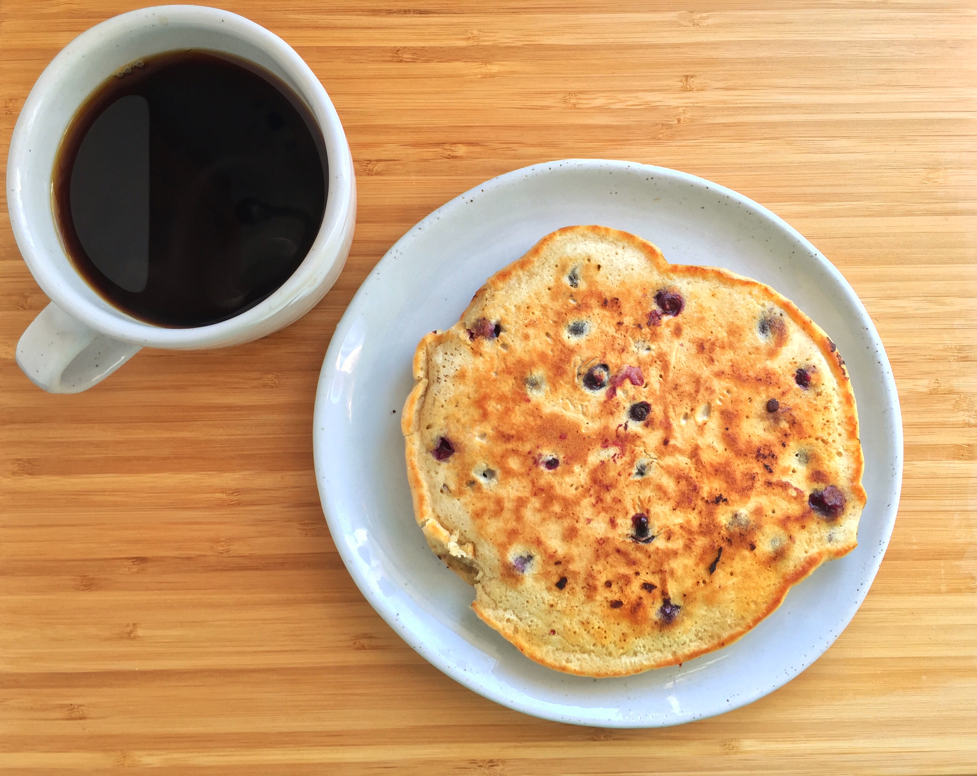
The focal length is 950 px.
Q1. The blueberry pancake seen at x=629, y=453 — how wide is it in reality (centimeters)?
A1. I'd put it at 15.3cm.

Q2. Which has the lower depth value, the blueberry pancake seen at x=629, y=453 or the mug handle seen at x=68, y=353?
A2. The closer one is the mug handle.

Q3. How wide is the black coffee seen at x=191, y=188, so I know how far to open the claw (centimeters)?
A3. 8.1cm

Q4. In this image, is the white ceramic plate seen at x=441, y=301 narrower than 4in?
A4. No.

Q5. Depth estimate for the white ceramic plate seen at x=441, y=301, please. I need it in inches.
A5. Somewhere near 13.1in.

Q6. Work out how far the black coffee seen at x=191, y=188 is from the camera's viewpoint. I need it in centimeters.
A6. I'd estimate 29.1cm.

